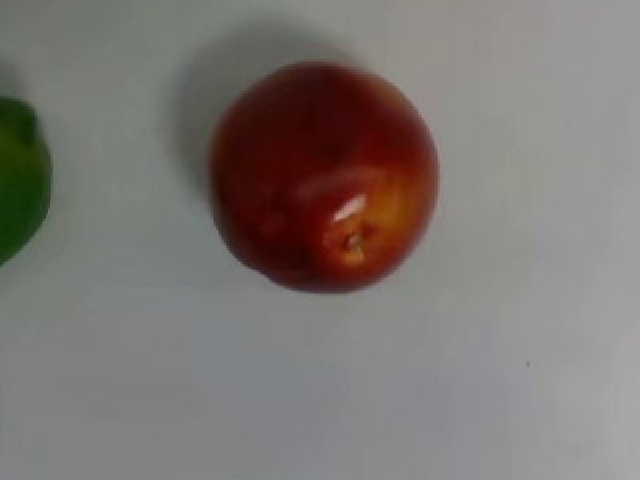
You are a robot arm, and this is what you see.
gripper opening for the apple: 3 inches
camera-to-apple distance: 11 inches
